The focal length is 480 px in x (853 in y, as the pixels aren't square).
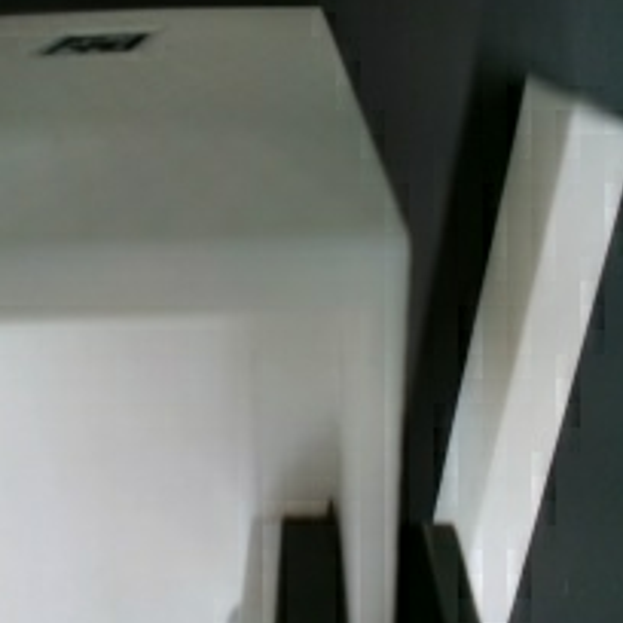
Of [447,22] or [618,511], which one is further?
[618,511]

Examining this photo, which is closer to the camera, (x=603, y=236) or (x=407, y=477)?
(x=603, y=236)

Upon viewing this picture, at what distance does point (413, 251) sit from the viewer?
0.582 ft

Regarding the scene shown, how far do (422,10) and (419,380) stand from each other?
0.08 metres

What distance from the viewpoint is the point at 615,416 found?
199mm

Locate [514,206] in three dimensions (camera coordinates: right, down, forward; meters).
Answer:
(0.070, -0.020, 0.166)

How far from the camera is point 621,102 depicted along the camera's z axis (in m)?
0.17

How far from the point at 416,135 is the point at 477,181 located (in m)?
0.03

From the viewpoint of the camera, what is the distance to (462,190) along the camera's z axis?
173mm

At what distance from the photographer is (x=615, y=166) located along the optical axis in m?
0.14

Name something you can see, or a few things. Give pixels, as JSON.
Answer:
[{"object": "housing", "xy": [154, 270]}]

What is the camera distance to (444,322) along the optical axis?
0.605 feet

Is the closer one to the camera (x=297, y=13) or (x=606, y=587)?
(x=297, y=13)

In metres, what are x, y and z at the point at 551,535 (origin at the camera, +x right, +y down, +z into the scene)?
(0.104, 0.055, 0.211)

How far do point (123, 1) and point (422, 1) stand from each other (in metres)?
0.10

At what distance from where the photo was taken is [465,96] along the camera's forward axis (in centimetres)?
16.5

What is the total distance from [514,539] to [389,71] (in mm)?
102

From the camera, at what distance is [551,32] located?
162mm
